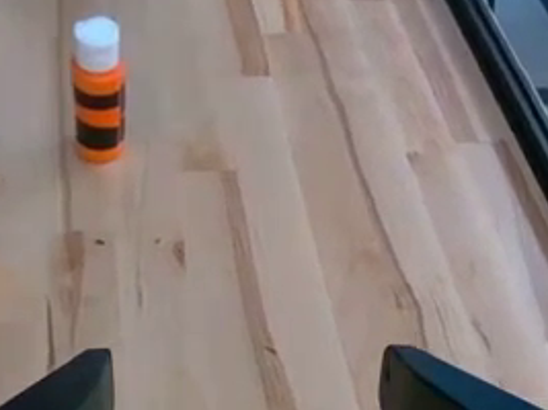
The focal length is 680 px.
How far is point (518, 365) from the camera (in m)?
0.415
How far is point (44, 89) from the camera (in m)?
0.502
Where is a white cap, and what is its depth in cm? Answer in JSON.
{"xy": [95, 31], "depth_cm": 39.4}
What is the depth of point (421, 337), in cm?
41.9
